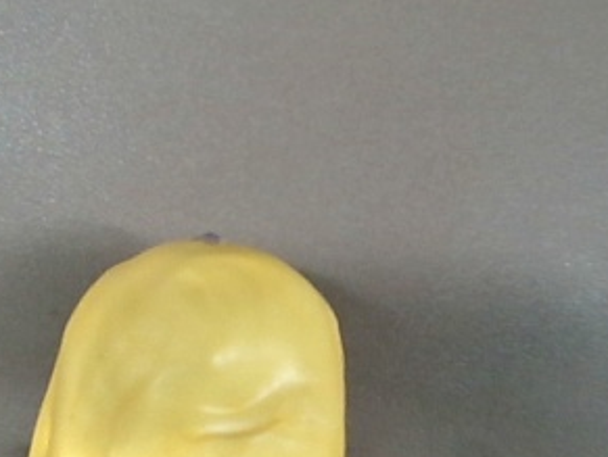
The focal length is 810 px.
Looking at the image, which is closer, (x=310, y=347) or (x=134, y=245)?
(x=310, y=347)

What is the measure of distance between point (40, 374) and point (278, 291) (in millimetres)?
64

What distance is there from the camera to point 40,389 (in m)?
0.171

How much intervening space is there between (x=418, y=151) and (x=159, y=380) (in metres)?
0.082

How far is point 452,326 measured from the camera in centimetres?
18.2

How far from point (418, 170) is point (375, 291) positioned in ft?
0.094

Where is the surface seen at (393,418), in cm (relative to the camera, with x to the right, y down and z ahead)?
(2.0, 4.2, 18.0)

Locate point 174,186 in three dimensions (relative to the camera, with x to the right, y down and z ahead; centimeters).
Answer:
(-2.8, -0.9, 17.5)

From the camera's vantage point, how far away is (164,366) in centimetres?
13.3

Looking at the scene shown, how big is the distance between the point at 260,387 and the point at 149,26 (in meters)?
0.086

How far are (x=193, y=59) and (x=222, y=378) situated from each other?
76 millimetres

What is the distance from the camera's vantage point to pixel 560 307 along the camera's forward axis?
185mm

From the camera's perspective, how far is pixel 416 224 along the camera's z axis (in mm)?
182

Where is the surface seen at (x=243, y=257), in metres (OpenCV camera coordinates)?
(-0.011, 0.005, 0.144)

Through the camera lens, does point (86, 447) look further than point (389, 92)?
No

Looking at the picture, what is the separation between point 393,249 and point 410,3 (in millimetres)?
56

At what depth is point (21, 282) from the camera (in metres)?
0.171

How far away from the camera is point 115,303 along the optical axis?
0.137 meters

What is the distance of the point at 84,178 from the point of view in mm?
173

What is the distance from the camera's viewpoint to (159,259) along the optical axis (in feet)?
0.464

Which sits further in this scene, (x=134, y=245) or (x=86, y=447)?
(x=134, y=245)
